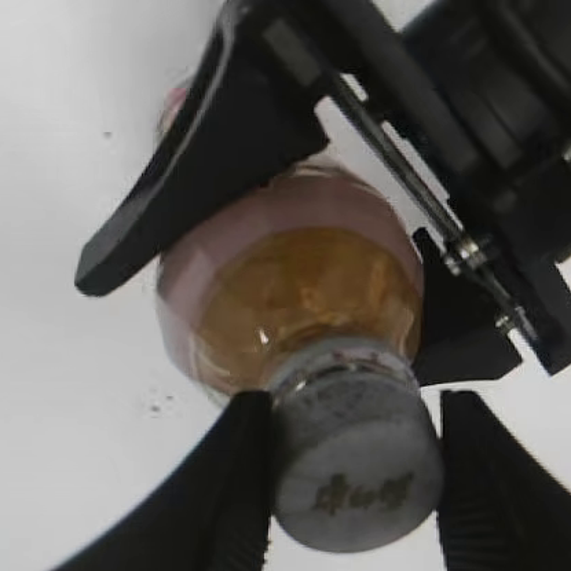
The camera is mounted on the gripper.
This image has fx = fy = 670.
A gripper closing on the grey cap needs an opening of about 25 mm.
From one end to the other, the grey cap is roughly 35 mm.
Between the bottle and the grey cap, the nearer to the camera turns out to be the grey cap.
